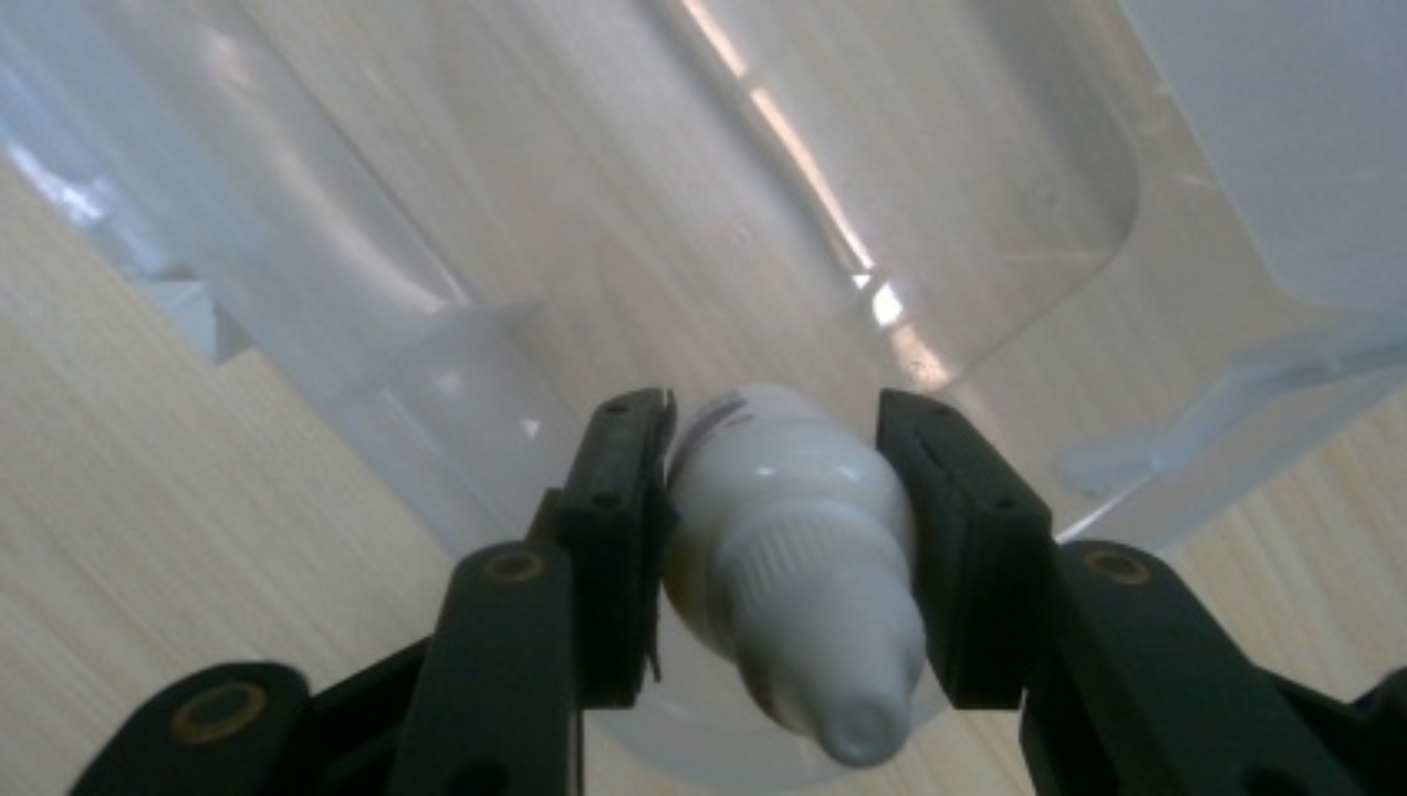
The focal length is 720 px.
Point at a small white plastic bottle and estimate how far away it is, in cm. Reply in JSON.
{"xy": [791, 565], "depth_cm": 7.2}
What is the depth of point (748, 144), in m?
0.203
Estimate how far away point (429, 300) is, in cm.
20.6
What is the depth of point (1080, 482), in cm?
23.2
